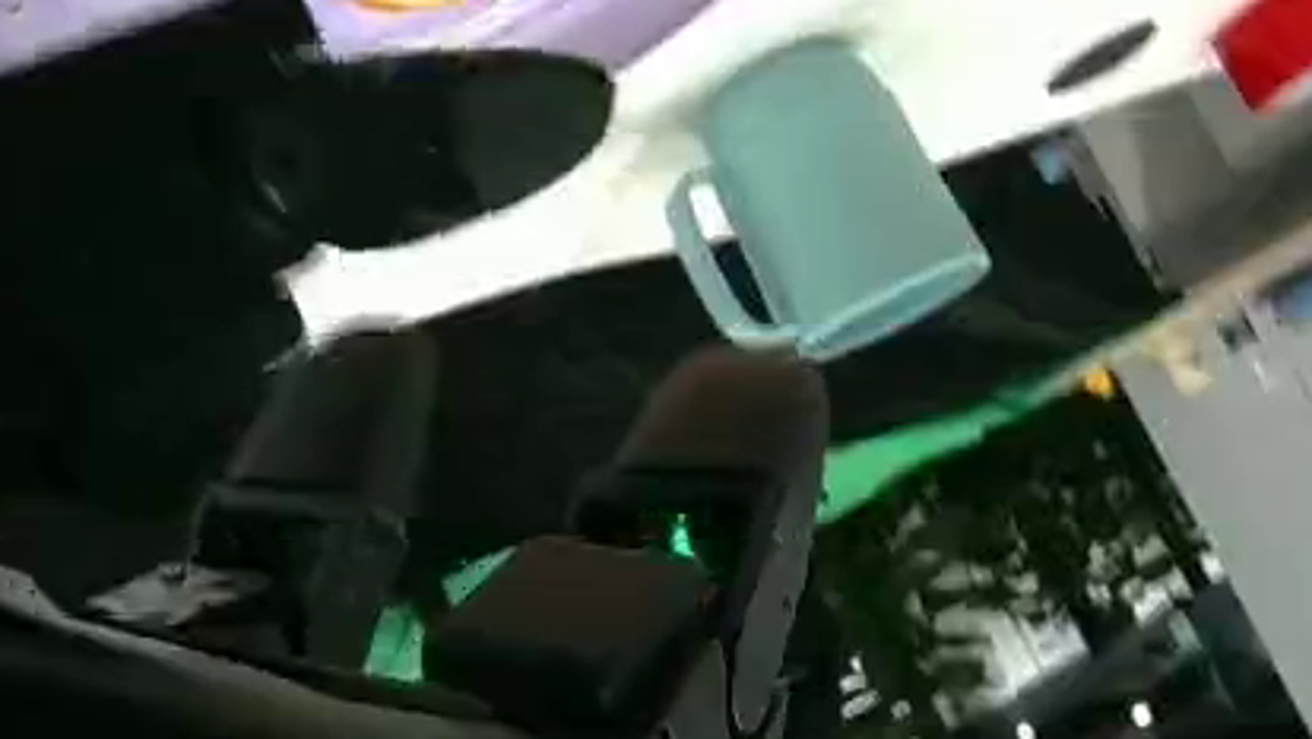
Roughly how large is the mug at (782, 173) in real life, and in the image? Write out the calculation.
Actual span ≈ 11.1 cm
Opposite edges: (728, 82), (881, 338)
Apparent span = √((881 − 728)² + (338 − 82)²) = 298 px
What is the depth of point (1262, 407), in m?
2.488
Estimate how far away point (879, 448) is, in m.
1.061
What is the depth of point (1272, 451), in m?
2.514
